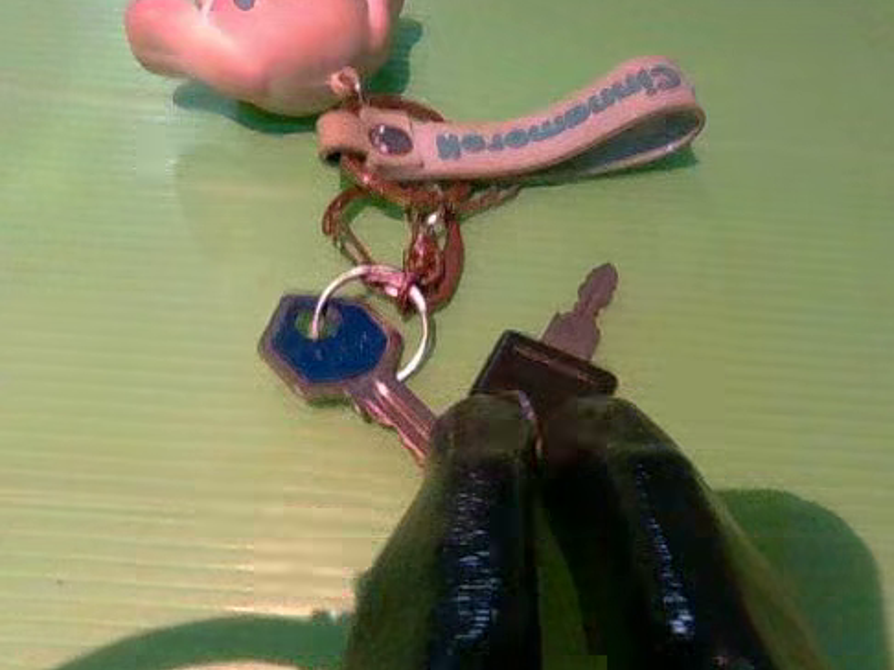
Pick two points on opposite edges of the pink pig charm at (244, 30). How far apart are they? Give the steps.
True size ≈ 4.8 cm
Edges: (125, 26), (390, 37)
Size in the image = √((390 − 125)² + (37 − 26)²) = 265 px
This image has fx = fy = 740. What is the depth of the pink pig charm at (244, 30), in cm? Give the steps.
Depth = focal length × true size / size in the image = 740 × 4.8 / 265 = 13.4 cm
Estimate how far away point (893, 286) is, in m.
0.138
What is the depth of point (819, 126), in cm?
15.8
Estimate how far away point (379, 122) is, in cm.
13.6
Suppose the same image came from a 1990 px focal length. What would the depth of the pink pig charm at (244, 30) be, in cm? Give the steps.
Depth = focal length × true size / size in the image = 1990 × 4.8 / 265 = 36.0 cm
